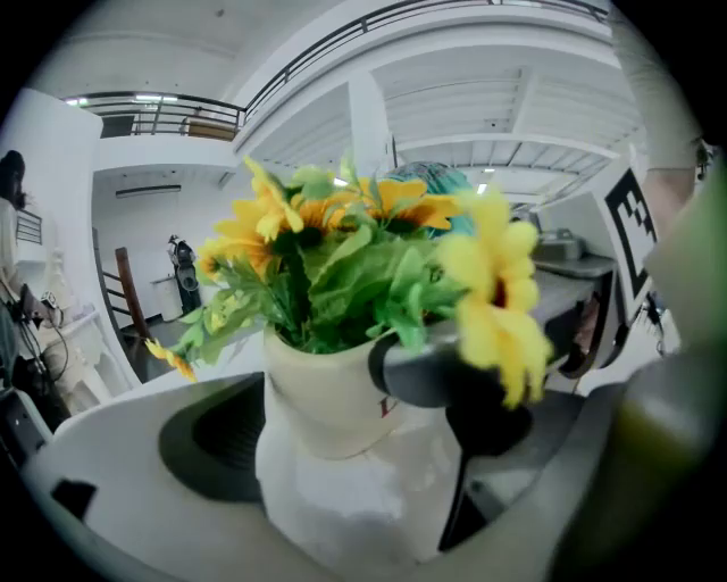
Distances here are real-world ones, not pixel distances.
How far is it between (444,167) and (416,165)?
4.92 inches

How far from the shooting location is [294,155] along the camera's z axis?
2.475 metres

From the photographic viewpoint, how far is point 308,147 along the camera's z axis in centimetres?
230.5

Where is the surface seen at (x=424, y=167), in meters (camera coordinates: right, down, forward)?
(0.244, -0.508, 0.593)

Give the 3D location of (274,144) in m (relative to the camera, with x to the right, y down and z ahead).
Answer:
(-1.358, -2.206, 1.932)

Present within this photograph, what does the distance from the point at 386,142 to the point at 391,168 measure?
238 mm

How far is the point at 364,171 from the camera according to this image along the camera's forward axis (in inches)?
44.76

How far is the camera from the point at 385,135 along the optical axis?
1074 mm

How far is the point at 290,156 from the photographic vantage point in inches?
97.51

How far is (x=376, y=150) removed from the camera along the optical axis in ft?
3.418

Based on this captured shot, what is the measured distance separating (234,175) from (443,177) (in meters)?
3.612

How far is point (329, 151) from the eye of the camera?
2.563 meters

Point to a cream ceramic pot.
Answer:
[331, 399]

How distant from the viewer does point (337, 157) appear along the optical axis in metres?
2.820
